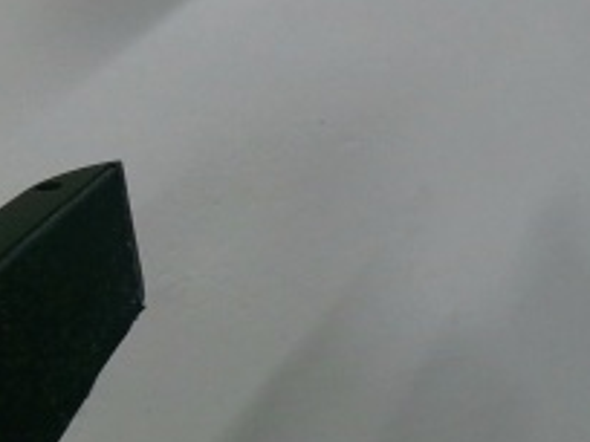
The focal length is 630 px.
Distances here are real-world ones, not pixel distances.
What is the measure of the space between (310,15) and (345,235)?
7.5 centimetres

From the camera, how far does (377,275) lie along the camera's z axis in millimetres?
144

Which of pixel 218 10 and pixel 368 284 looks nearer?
pixel 368 284

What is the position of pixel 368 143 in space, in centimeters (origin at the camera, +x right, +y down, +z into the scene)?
(1.9, -2.0, 16.1)

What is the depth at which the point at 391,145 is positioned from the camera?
0.160m

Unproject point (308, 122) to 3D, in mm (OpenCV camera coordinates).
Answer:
(4, -26, 168)

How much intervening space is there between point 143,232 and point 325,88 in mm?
61

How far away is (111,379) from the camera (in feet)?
0.477

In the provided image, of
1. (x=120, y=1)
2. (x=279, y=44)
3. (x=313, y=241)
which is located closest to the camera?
(x=313, y=241)

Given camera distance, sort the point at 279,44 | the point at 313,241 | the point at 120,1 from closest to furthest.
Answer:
the point at 313,241
the point at 279,44
the point at 120,1

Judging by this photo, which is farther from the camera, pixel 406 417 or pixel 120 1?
pixel 120 1

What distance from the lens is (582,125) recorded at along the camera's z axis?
0.496ft

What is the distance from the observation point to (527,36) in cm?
16.8

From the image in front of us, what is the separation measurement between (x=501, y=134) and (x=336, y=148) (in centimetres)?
4.2

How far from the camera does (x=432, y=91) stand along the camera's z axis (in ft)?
0.543

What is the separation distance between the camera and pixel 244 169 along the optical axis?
0.541 ft

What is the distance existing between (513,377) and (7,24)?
7.27 inches

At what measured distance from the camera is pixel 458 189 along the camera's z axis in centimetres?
15.0

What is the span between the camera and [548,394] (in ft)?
0.406

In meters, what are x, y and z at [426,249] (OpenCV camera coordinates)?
(0.031, 0.007, 0.144)

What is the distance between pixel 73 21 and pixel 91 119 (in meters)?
0.042

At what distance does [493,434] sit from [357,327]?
0.036m
